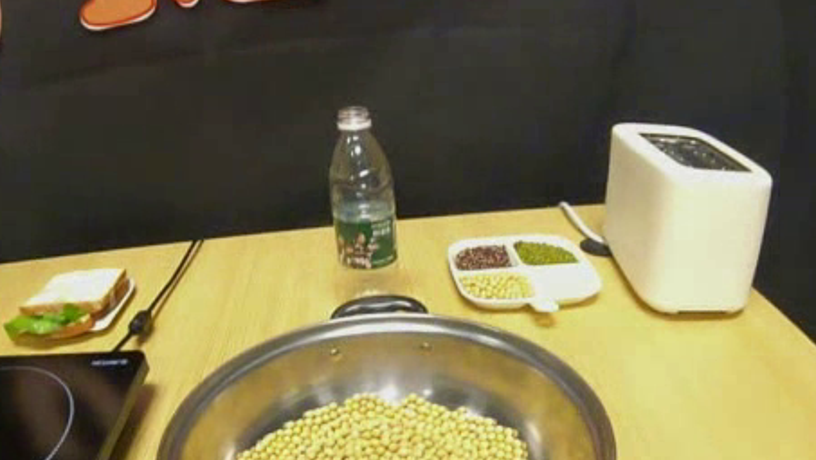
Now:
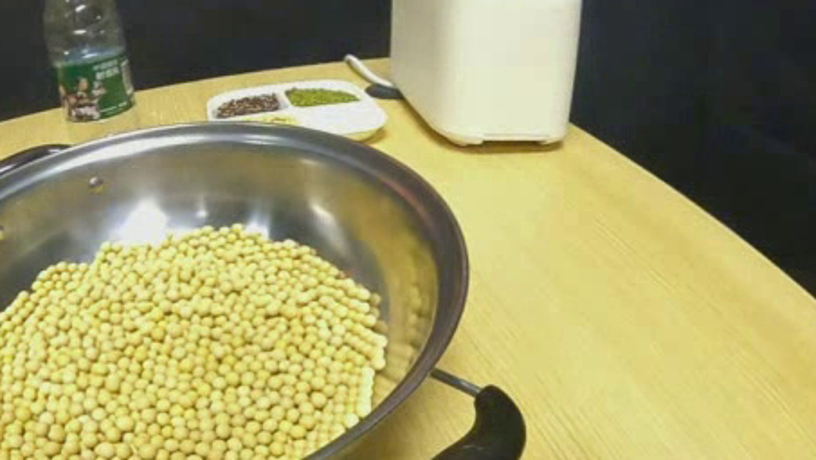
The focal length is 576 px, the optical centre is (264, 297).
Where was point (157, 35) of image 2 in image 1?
[399, 167]
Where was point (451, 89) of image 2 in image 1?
[657, 263]
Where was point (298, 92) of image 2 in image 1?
[524, 246]
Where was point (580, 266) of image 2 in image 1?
[735, 425]
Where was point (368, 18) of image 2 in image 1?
[584, 166]
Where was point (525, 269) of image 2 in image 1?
[694, 427]
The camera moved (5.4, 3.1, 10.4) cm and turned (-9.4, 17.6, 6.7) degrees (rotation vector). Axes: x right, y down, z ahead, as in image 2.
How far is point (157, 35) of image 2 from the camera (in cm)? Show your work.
Same point in image 1: (399, 167)
Lens distortion: too large to triangulate
Estimated depth ≈ 64.8 cm
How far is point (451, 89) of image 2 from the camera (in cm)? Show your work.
Same point in image 1: (657, 263)
Lens distortion: too large to triangulate
Estimated depth ≈ 38.9 cm
